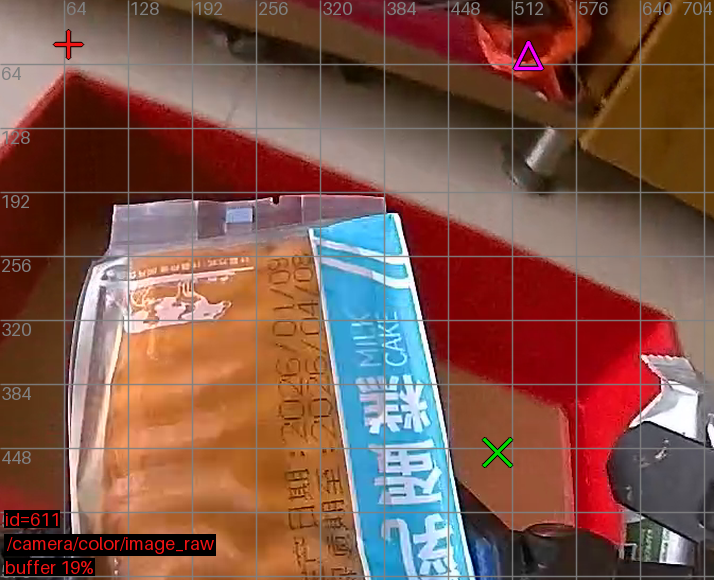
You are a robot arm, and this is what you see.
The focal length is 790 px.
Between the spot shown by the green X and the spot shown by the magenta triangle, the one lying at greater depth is the spot shown by the magenta triangle.
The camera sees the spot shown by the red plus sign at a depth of 32.2 inches.
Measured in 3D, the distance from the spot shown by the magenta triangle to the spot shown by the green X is 21.9 inches.
